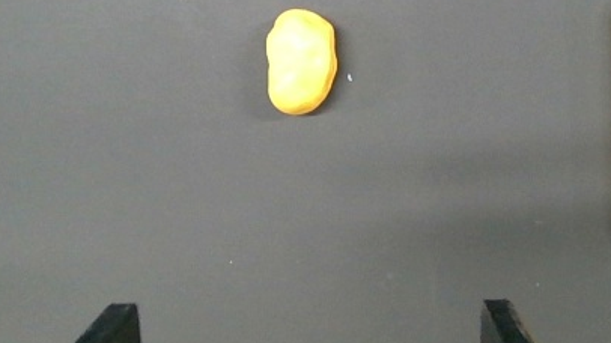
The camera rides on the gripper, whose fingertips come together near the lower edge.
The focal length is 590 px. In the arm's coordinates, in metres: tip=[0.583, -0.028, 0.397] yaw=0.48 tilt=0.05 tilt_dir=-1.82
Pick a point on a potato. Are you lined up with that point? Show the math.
Potato: pixel (301, 63)
Spot straight below the gripper: (352, 132)
Error right in the picture ≈ -0.041 m
Error up in the picture ≈ 0.068 m
Picture right, in the arm's axes = (cos(yaw), sin(yaw)) = (cos(0.48), sin(0.48)) = (0.887, 0.462)
Picture up, in the arm's axes = (-sin(yaw), cos(yaw)) = (-0.462, 0.887)
Move = error right × picture right + error up × picture up = -0.041 × (0.887, 0.462) + 0.068 × (-0.462, 0.887) = (-0.068, 0.041) m
Goal = tip + move = (0.583, -0.028) + (-0.068, 0.041) = (0.515, 0.013) m
Length of the move = √((-0.068)² + 0.041²) = 0.079 m
Lined up (within 0.02 m)? 0.079 ≥ 0.02, so no
